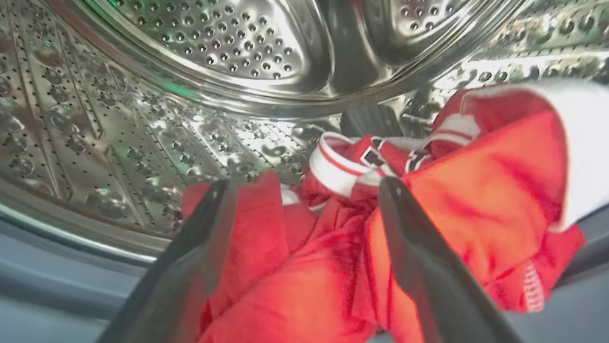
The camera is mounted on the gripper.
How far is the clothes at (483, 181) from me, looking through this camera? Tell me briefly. Roughly 12.5 cm.
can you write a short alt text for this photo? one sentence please a gripper reaches toward red and white clothing inside a shiny perforated metal drum.
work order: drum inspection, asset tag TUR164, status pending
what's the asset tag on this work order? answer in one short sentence the asset tag is TUR164.
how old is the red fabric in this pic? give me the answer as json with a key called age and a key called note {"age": null, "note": "can't tell the fabric's age from a photo"}
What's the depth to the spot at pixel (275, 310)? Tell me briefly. About 14.2 cm from the camera.
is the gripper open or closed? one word open
